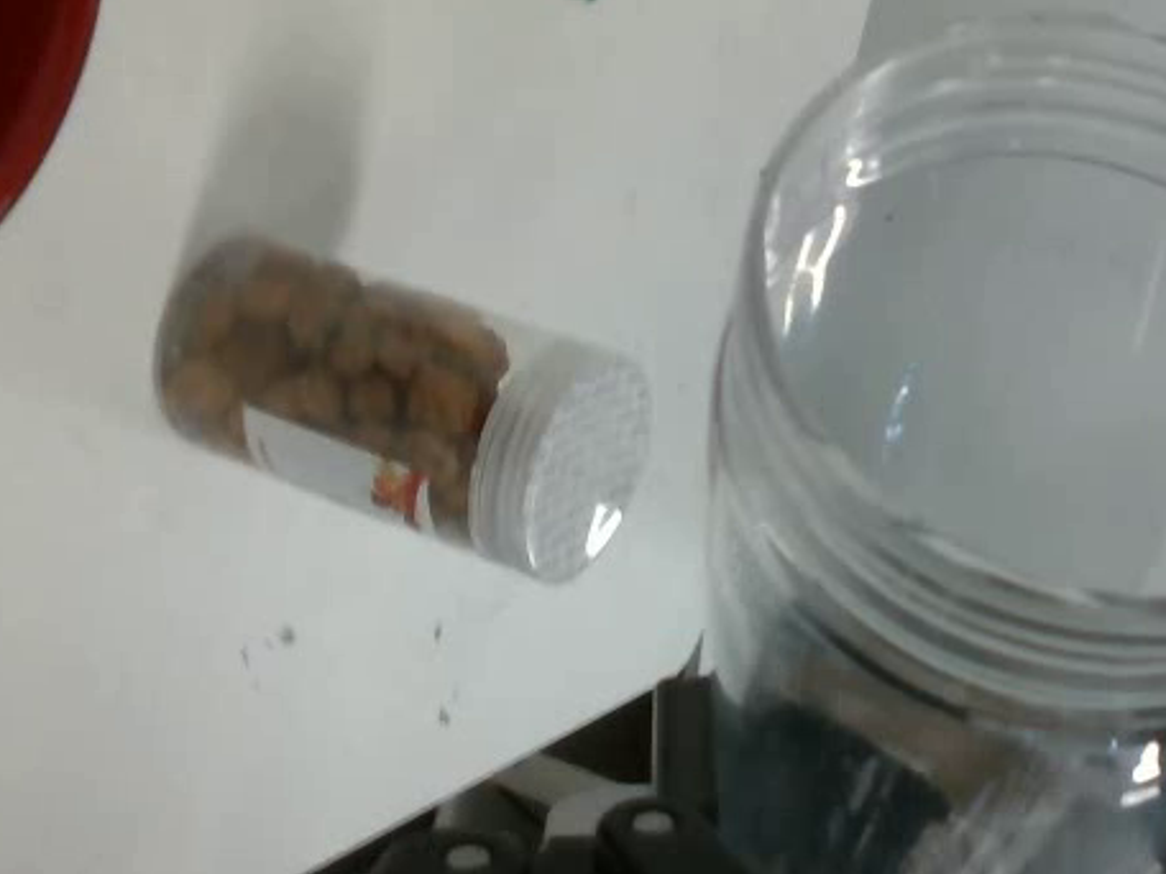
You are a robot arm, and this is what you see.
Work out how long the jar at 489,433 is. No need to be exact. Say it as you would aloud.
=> One hundred thirty-five millimetres.
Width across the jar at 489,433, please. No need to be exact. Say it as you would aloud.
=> Sixty millimetres.
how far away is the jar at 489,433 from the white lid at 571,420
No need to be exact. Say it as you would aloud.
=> Twenty-one millimetres.
